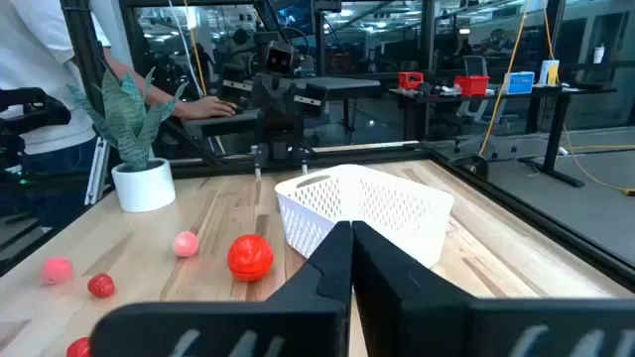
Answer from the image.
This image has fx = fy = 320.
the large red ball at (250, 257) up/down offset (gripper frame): down: 16 cm
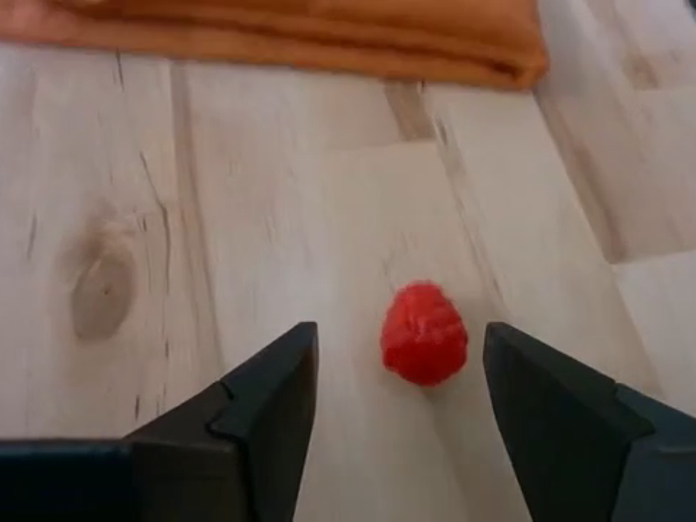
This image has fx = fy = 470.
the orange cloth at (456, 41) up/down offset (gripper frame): up: 7 cm
